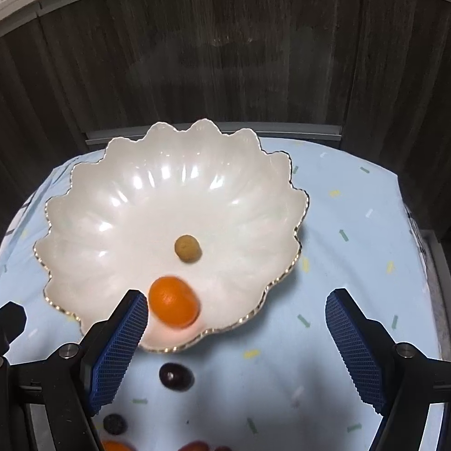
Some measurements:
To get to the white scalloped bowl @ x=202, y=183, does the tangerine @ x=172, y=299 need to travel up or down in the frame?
Up
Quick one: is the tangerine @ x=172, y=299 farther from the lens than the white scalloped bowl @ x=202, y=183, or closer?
Closer
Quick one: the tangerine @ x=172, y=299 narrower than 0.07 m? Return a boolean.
True
